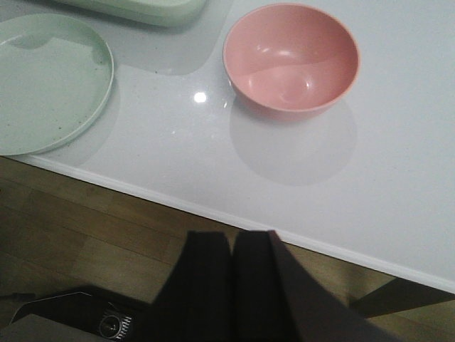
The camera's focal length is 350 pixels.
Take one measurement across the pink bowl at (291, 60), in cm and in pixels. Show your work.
Physical size ~ 13.1 cm
Edges: (229, 76), (355, 42)
Size in the image = sqrt((355 - 229)**2 + (76 - 42)**2) = 131 px
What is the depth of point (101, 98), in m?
0.385
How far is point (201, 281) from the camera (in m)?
0.083
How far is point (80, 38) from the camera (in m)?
0.418
